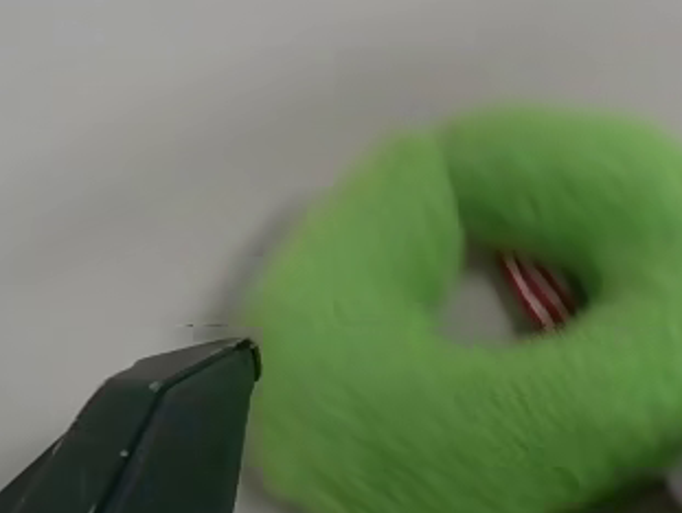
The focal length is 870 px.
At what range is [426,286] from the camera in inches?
4.83

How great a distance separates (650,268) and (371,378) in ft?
0.13

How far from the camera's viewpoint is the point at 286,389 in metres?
0.11

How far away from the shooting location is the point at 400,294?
4.72 inches

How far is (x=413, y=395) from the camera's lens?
0.11 m

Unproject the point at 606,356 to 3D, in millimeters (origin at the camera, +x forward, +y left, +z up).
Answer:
(105, -33, -12)

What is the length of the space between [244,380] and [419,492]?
1.04 inches

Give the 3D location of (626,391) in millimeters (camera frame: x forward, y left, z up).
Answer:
(101, -34, -16)

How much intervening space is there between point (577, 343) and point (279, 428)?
3.9 cm

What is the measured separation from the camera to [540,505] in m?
0.10

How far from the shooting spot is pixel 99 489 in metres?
0.07

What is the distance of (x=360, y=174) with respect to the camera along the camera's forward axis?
0.13m

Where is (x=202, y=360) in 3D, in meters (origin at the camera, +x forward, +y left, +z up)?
(0.089, 0.013, -0.010)

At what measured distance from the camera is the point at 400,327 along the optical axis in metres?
0.12

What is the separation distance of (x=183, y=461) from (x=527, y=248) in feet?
0.21

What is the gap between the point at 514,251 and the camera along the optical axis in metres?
0.13
